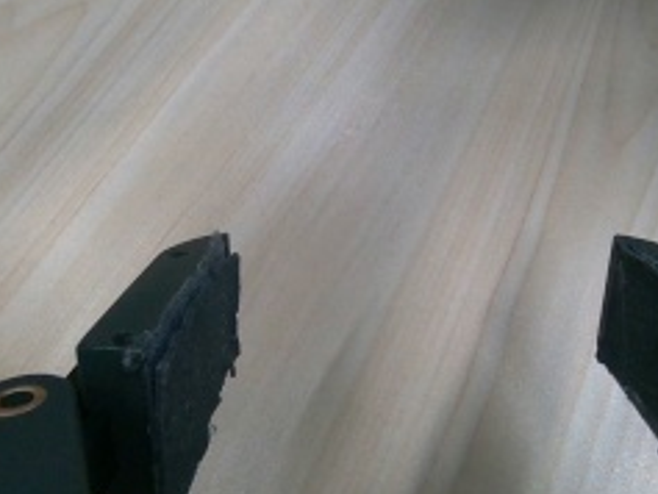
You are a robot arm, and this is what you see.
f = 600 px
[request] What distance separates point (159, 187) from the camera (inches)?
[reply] 6.3
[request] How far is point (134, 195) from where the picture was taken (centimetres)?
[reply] 16.0
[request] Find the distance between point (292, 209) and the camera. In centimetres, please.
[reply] 15.5
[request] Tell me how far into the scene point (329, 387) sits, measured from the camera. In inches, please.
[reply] 5.2
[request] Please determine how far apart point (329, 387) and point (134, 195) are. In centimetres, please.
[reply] 7.2
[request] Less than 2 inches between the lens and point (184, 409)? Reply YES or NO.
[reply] NO.
